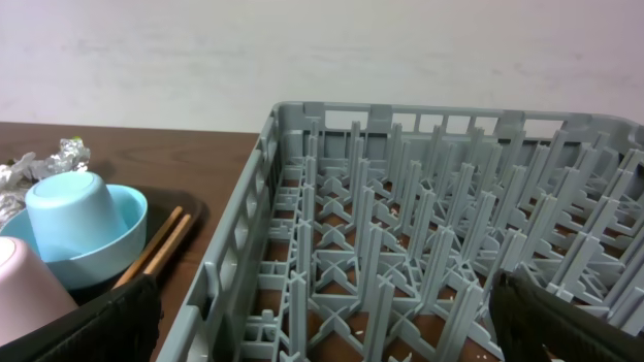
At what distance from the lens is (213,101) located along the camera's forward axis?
594mm

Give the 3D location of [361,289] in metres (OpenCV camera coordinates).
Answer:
(0.033, 0.091, 0.282)

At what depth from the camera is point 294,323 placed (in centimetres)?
21.8

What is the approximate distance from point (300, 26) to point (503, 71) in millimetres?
334

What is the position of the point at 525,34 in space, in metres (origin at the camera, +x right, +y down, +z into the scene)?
(0.314, -0.226, 0.514)

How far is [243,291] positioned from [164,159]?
346 mm

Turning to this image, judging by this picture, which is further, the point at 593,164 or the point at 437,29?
the point at 437,29

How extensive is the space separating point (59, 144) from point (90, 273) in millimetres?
391

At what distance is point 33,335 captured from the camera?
62 millimetres

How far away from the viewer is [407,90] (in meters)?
0.566

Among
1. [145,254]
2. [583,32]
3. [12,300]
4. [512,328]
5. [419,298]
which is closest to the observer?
[512,328]

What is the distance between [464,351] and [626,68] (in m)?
0.557

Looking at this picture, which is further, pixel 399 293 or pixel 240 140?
pixel 240 140

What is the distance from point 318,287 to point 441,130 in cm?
27.8

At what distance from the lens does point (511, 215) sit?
39.2 cm

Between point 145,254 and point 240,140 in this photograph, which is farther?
point 240,140

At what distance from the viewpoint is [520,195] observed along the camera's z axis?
416 millimetres

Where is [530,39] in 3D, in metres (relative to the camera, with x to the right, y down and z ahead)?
(0.324, -0.219, 0.517)

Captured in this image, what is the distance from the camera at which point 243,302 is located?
25.3cm

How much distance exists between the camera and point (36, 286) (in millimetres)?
216

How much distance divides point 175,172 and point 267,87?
0.695 feet

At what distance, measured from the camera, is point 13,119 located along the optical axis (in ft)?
2.064

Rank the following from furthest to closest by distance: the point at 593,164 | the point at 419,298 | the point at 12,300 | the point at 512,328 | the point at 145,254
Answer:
the point at 593,164, the point at 145,254, the point at 419,298, the point at 12,300, the point at 512,328
